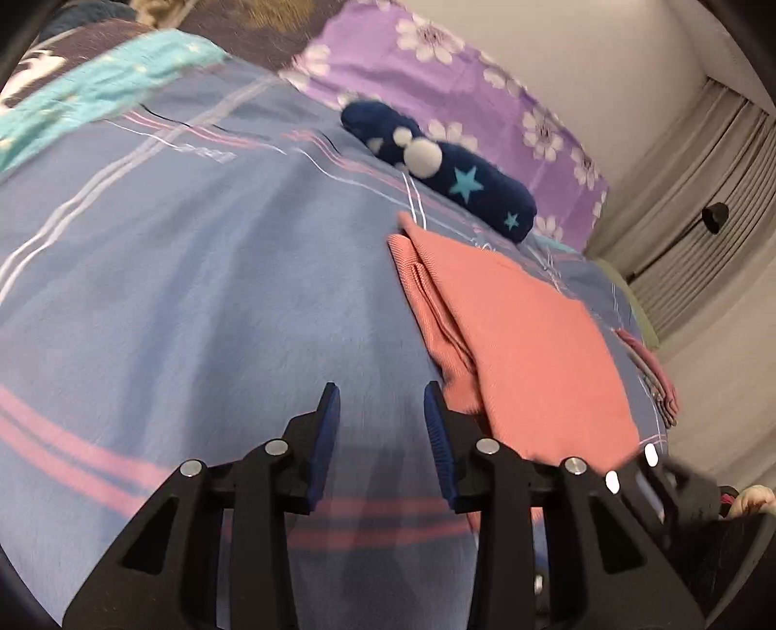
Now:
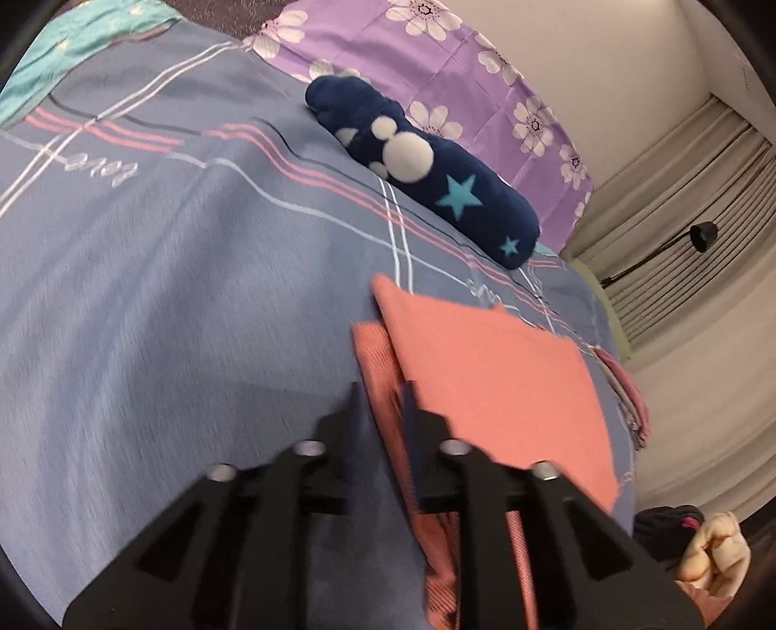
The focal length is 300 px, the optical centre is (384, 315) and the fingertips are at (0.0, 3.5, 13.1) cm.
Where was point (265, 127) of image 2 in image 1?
[319, 134]
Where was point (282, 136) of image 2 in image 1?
[330, 141]
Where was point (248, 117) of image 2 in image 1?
[306, 127]
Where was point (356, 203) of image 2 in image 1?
[385, 183]
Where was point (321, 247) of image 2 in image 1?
[362, 201]
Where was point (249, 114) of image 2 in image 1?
[305, 126]
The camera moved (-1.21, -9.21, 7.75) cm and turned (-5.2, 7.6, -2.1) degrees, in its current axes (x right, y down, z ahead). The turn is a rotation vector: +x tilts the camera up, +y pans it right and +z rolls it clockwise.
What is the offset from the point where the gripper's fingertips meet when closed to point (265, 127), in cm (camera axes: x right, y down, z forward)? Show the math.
In image 1: (319, 134)
Lens distortion: too large to triangulate
Depth ≈ 18.5 cm
Right of the camera ≈ -9.2 cm
Down from the camera ≈ -14.5 cm
Offset = (right, down, depth) − fingertips = (-9.2, -14.5, 18.5) − (0.0, 3.5, 13.1) = (-9.2, -18.0, 5.4) cm
Is that point where the fingertips would close? no
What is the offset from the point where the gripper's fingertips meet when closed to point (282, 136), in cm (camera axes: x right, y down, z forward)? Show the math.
In image 1: (330, 141)
Lens distortion: too large to triangulate
Depth ≈ 20.1 cm
Right of the camera ≈ -8.3 cm
Down from the camera ≈ -14.5 cm
Offset = (right, down, depth) − fingertips = (-8.3, -14.5, 20.1) − (0.0, 3.5, 13.1) = (-8.3, -18.0, 7.0) cm
Is that point where the fingertips would close? no
